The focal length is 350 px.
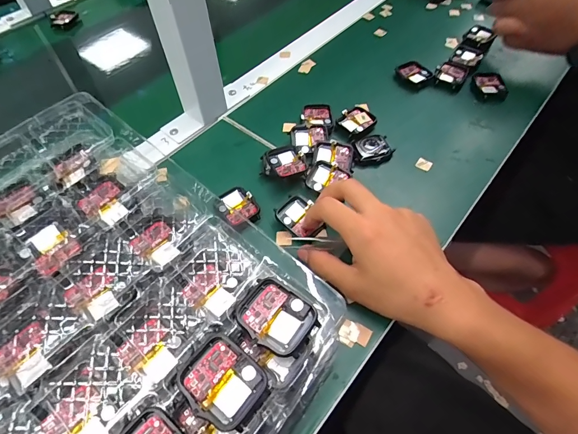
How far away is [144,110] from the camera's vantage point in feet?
1.576

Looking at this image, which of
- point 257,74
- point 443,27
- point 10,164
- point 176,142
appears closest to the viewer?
point 10,164

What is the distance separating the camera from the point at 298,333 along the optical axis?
21.0 centimetres

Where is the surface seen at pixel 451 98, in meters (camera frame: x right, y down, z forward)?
(0.206, -0.150, 0.449)

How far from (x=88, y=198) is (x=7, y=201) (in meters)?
0.064

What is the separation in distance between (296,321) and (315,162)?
210 mm

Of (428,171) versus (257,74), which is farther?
(257,74)

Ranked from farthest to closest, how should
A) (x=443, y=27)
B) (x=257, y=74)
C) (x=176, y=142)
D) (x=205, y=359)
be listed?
(x=443, y=27) > (x=257, y=74) > (x=176, y=142) > (x=205, y=359)

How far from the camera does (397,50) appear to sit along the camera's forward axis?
0.514 m

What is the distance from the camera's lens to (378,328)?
0.966 feet

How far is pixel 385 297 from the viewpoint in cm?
27.4

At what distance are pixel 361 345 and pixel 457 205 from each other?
6.93 inches

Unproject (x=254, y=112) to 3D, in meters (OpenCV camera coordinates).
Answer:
(-0.045, -0.136, 0.455)

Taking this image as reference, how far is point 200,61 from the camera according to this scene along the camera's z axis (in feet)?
1.222

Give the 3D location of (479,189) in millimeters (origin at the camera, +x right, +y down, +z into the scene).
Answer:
(192, -27, 355)

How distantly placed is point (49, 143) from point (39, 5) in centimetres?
49.4

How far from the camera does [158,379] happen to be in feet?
0.674

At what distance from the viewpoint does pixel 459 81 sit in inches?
18.02

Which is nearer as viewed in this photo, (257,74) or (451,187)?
(451,187)

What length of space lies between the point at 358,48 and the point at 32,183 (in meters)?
0.452

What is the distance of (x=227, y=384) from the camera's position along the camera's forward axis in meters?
0.194

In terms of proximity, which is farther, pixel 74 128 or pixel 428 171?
pixel 428 171

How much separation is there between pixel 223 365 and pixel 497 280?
94.6 cm
